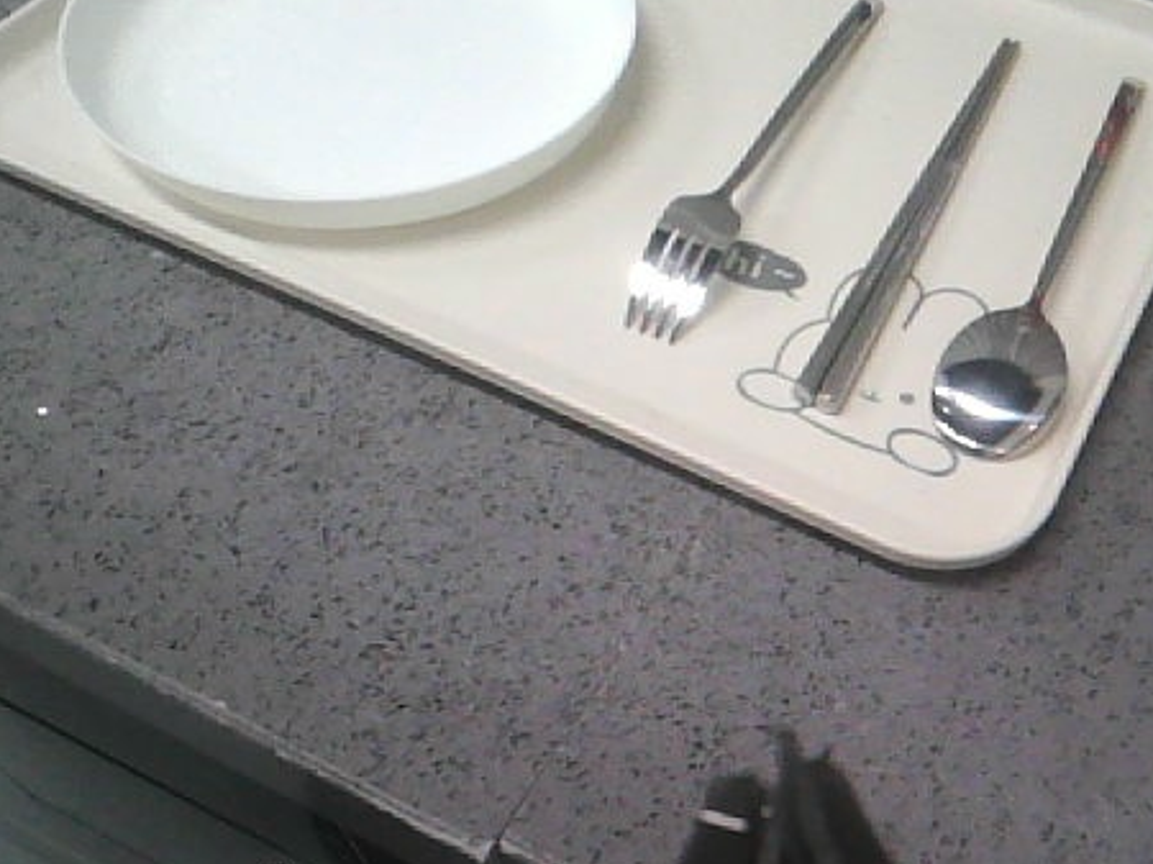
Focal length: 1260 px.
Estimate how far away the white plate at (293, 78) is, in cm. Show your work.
Real size: about 17.5 cm
Opposite edges: (65, 82), (616, 82)
Size in the image = 616 - 65 = 551 px
Depth = focal length * real size / size in the image = 1260 * 17.5 / 551 = 40.0 cm
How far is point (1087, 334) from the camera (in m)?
0.38
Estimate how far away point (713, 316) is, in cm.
38.2
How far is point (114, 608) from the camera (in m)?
0.32
